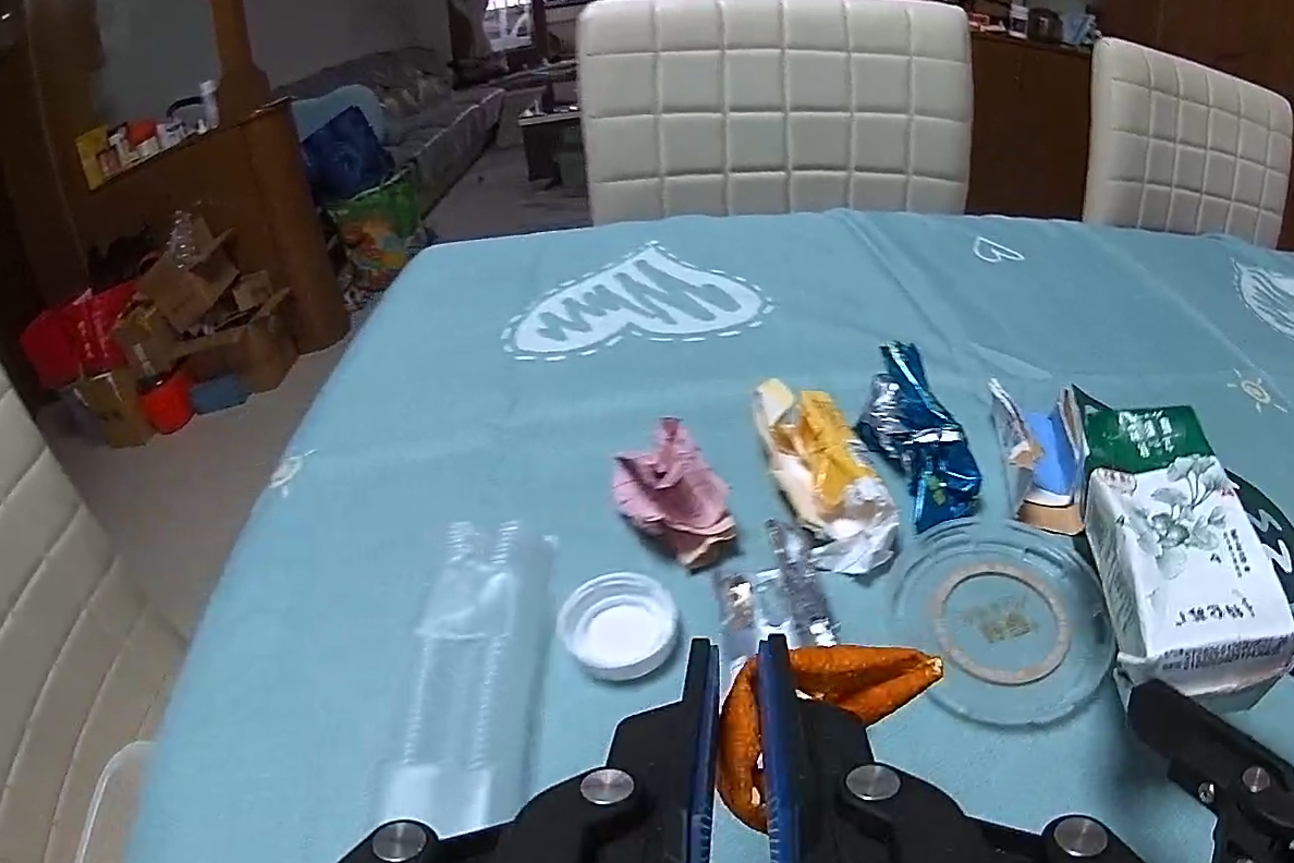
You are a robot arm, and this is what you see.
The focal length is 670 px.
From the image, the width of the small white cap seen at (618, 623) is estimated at 39 millimeters.
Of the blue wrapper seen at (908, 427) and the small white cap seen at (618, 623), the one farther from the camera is the blue wrapper.
